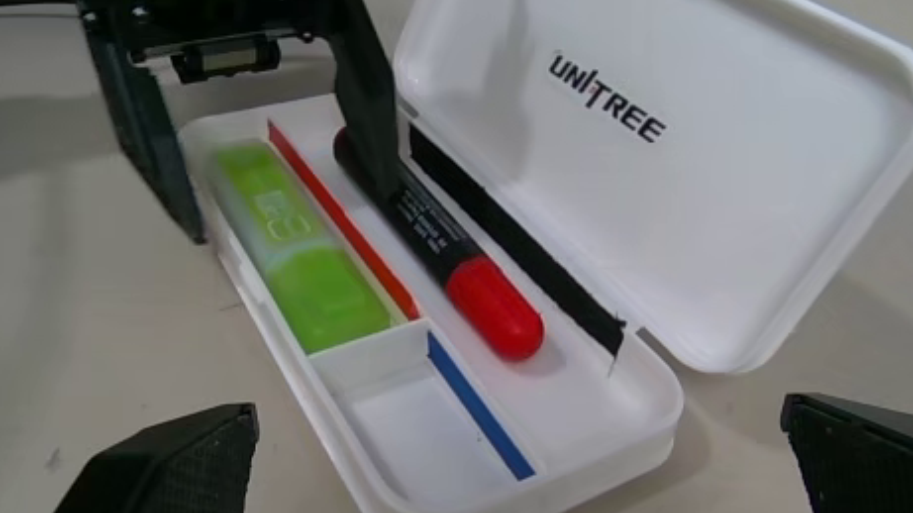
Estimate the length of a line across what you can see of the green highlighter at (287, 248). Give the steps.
True size ~ 2.6 cm
Edges: (257, 269), (323, 225)
Size in pixels = sqrt((323 - 257)**2 + (269 - 225)**2) = 79 px
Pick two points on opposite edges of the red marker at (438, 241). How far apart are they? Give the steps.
True size ~ 1.7 cm
Edges: (418, 259), (459, 224)
Size in pixels = sqrt((459 - 418)**2 + (259 - 224)**2) = 54 px
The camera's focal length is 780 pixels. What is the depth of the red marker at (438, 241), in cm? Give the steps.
Distance = focal length * true size / size in pixels = 780 * 1.7 / 54 = 24.6 cm
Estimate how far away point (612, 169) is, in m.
0.238
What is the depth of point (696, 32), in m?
0.218
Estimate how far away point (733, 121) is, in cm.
20.9
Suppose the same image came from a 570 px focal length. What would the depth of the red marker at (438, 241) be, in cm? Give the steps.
Distance = focal length * true size / size in pixels = 570 * 1.7 / 54 = 17.9 cm
